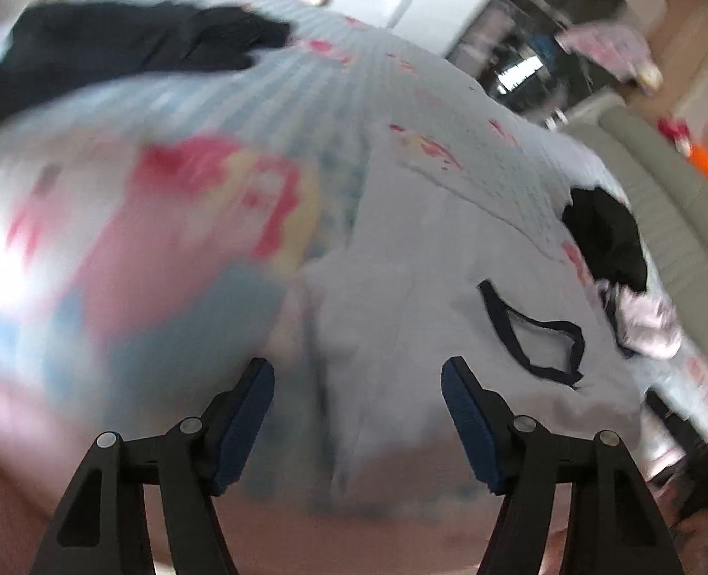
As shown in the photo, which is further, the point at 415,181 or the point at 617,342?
the point at 617,342

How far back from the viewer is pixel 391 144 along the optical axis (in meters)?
0.337

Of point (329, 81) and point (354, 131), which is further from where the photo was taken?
point (329, 81)

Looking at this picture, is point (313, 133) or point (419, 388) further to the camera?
point (313, 133)

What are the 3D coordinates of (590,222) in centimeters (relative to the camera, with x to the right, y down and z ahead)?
(50.6, -13.5, 51.8)

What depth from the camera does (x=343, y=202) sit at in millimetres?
221

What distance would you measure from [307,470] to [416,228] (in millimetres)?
200

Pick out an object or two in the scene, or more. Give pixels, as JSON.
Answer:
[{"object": "patterned bedspread", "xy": [171, 208]}]

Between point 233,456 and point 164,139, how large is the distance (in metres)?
0.200

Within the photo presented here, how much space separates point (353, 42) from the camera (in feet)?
2.091

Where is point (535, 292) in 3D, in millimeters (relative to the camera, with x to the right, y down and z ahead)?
(200, 6, 305)

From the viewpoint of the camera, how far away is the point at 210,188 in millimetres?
158

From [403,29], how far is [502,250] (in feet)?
6.165

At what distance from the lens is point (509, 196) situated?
1.489 ft

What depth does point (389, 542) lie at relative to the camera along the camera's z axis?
11.0 centimetres

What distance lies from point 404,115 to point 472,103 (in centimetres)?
56.5

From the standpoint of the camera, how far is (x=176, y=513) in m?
0.042

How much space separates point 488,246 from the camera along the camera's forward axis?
30.2 centimetres
